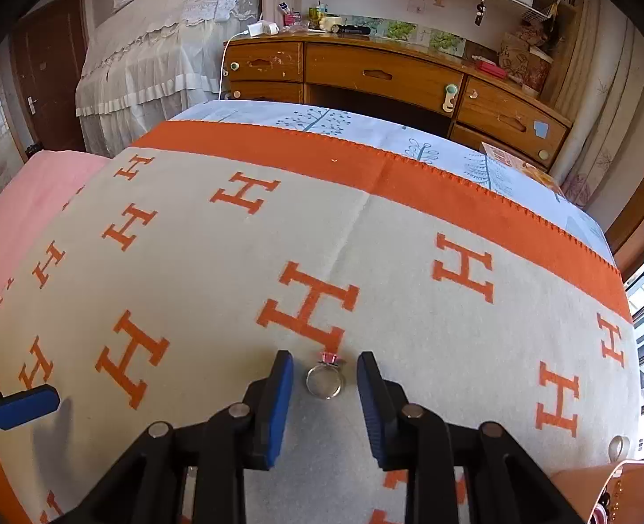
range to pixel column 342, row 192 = 0.207 metres
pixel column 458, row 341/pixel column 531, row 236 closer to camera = pixel column 458, row 341
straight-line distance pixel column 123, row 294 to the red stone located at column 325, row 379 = 0.142 metres
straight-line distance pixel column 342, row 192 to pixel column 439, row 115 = 0.699 metres
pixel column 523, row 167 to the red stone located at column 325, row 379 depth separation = 0.385 metres
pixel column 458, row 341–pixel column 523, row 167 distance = 0.631 metres
